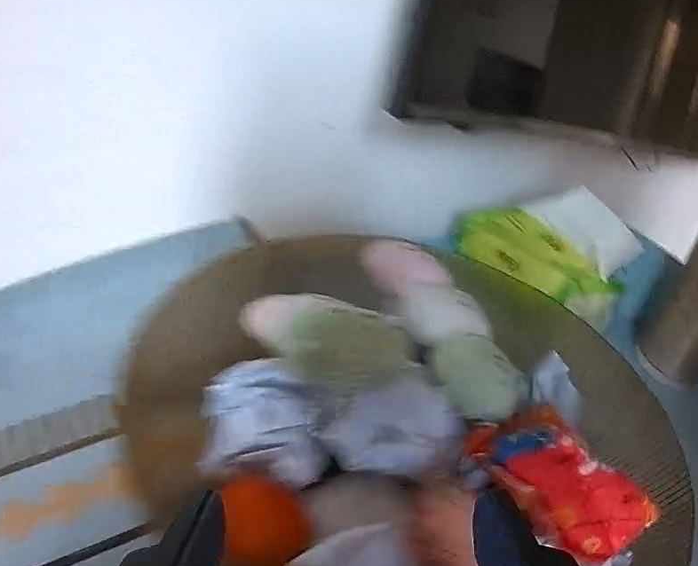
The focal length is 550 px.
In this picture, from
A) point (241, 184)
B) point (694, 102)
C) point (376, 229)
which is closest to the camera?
point (241, 184)

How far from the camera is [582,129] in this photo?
416mm

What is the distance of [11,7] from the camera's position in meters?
0.212

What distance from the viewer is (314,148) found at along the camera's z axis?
1.299 ft

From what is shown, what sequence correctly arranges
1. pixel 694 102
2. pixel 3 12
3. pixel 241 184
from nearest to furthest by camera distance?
pixel 3 12 < pixel 241 184 < pixel 694 102

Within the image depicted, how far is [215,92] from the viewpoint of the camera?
32.1 centimetres

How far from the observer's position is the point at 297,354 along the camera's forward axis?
0.218 metres

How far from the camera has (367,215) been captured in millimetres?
473

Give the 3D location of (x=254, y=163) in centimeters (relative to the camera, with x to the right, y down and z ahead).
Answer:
(-6.5, -8.4, 37.1)

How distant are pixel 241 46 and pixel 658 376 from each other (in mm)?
430

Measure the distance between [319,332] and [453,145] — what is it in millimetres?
326

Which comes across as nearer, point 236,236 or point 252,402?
point 252,402

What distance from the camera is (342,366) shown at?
217 mm

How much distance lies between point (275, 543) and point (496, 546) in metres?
0.109

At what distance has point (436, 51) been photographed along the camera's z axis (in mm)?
279

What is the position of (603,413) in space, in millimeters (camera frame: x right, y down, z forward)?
(139, 68, 268)

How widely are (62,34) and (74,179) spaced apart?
8.8 centimetres

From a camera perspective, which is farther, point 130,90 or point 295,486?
point 130,90

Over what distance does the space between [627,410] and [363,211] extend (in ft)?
0.914

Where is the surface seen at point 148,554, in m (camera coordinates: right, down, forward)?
(-0.035, 0.046, 0.081)

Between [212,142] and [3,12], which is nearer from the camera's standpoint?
[3,12]

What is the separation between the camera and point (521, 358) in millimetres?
310

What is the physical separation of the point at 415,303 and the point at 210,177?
0.569 ft
